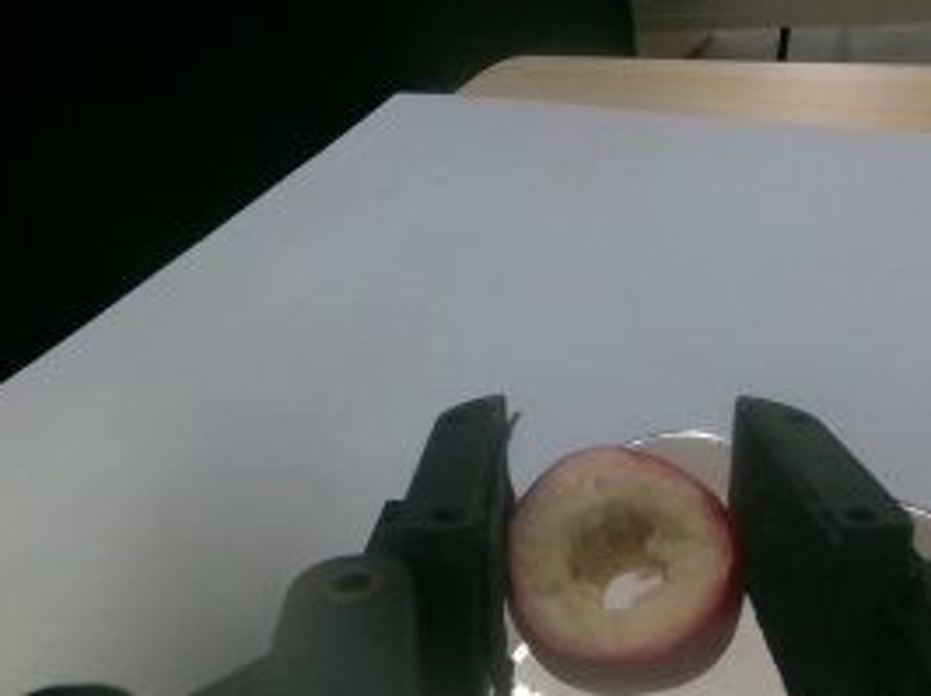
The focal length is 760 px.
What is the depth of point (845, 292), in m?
0.260
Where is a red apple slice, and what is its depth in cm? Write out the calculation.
Location: (621, 568)
Edge pixels: (624, 449), (624, 690)
Span in the image = 690 - 449 = 241 px
Physical span ≈ 2.9 cm
Depth = focal length × physical span / span in the image = 760 × 2.9 / 241 = 9.1 cm
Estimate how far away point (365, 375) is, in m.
0.304
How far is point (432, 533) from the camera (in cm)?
7.4
